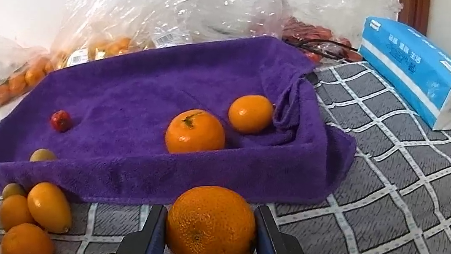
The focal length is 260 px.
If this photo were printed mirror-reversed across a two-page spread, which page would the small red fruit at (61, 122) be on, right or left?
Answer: right
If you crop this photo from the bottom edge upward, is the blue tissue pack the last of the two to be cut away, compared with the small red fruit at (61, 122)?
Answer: yes
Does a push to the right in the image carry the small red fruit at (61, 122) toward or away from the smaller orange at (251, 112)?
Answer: toward
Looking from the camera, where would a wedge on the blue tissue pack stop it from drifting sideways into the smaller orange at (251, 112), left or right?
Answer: left
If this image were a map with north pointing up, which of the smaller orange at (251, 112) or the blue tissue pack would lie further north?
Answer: the blue tissue pack
